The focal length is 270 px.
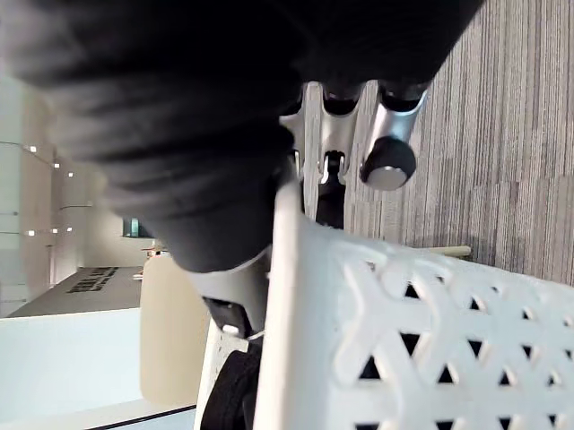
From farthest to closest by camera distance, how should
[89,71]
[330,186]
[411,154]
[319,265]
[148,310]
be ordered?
[148,310], [330,186], [411,154], [319,265], [89,71]

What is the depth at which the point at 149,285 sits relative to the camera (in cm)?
78.8

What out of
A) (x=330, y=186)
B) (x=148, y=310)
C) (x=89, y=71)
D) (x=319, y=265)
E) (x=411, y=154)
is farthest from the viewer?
(x=148, y=310)

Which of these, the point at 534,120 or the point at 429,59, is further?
the point at 534,120

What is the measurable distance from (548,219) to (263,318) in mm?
748

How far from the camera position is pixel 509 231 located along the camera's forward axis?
2.035 feet

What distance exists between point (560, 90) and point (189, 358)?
42.96 inches

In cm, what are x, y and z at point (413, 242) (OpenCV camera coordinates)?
(42.2, 5.6, 84.5)

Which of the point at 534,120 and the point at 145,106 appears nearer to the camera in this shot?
the point at 145,106

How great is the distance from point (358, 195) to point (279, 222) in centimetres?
106.0

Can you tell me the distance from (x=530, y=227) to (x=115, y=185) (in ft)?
2.592

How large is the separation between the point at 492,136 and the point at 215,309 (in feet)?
2.701

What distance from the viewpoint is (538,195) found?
1.876 feet

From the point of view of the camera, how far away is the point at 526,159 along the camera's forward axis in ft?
1.938

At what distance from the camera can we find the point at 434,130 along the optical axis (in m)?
0.784

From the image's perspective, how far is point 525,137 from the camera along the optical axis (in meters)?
0.592

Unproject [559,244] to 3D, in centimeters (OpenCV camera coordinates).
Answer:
(57.4, 4.1, 54.1)

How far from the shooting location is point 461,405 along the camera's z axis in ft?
0.182

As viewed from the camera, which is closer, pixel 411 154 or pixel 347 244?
pixel 347 244

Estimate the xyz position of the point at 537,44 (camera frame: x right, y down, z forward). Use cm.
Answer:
(55.7, -38.8, 56.0)

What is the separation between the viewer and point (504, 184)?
0.630 m

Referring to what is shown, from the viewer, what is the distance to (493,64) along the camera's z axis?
2.112 ft

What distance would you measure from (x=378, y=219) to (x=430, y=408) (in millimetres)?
980
